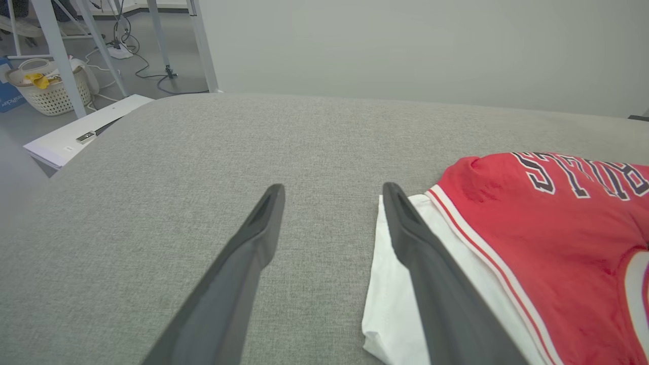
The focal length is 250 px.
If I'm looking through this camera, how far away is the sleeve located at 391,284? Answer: 17.3 centimetres
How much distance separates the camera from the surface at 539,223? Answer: 20.5 centimetres
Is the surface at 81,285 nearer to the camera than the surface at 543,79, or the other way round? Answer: The surface at 81,285
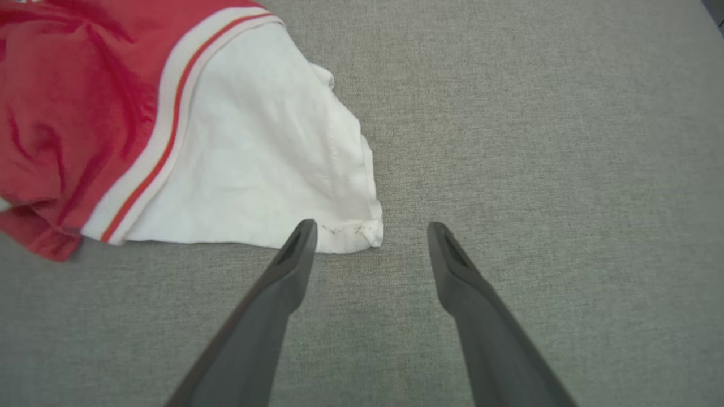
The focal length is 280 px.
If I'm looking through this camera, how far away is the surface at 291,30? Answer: 16.4 centimetres
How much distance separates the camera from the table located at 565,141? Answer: 15.0 centimetres
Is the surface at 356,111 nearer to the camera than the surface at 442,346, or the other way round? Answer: The surface at 442,346
